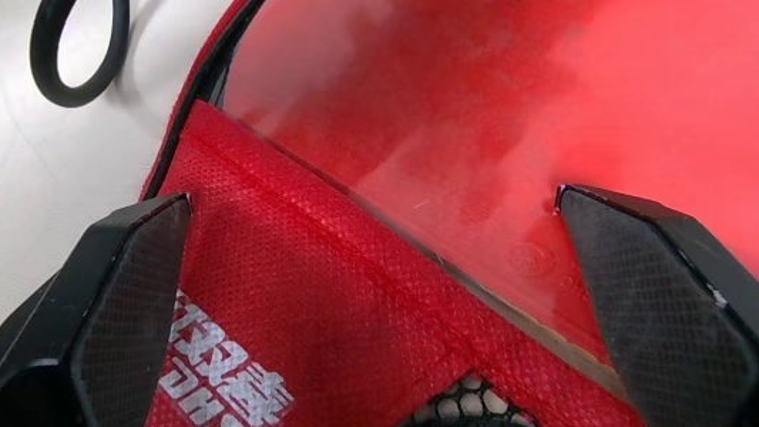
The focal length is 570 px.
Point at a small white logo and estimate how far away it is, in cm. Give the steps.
Pixel: (229, 380)
Edge pixels: (181, 415), (241, 345)
Size in the image = sqrt((241 - 181)**2 + (415 - 345)**2) = 92 px
Physical size ~ 1.6 cm
Distance = focal length * physical size / size in the image = 570 * 1.6 / 92 = 9.9 cm
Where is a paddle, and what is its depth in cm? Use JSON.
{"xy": [477, 90], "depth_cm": 11.9}
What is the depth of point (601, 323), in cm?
8.3
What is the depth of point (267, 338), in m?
0.10
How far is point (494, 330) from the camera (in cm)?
9.2
